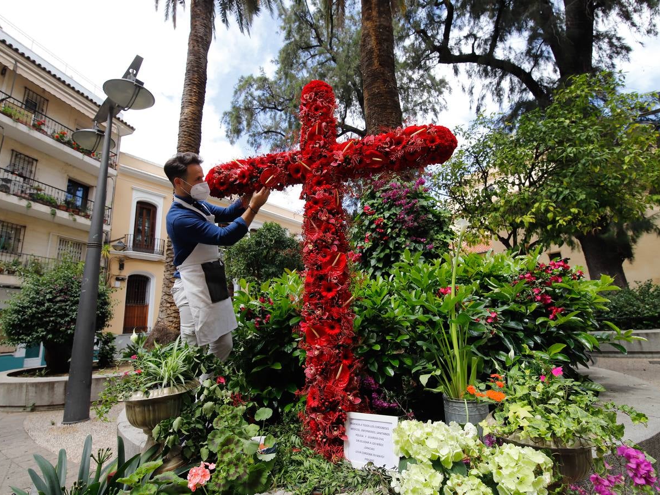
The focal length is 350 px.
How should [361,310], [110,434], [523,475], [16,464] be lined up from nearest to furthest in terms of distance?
[523,475] → [361,310] → [16,464] → [110,434]

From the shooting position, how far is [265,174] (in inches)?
92.1

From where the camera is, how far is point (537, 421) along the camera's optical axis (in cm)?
145

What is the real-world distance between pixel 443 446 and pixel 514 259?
2.29 metres

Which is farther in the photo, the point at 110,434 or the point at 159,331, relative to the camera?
the point at 159,331

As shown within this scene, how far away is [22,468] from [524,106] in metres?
13.4

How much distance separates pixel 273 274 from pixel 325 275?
11823mm

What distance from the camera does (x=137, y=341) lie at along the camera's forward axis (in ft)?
8.57

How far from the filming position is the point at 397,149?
2.14 meters

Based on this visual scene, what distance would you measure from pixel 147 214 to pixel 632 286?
22.2 metres

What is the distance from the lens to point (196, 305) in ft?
6.85

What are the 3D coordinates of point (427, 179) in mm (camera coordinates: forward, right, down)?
(5441, 1499, -1050)

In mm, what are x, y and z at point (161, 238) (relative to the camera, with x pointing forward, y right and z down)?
(17586, -8602, -462)

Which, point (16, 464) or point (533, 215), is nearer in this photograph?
point (16, 464)

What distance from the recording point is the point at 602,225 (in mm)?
9225

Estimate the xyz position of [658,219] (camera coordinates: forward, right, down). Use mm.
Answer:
(13655, 12480, -1058)

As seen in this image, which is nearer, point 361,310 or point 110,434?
point 361,310

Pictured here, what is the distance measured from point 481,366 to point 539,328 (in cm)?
66

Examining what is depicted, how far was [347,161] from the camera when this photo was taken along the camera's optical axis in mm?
2226

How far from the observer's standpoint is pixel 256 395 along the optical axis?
250cm

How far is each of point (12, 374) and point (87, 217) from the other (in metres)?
10.9

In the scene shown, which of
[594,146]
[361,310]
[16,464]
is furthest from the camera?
[594,146]

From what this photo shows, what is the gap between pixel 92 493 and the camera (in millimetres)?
1497
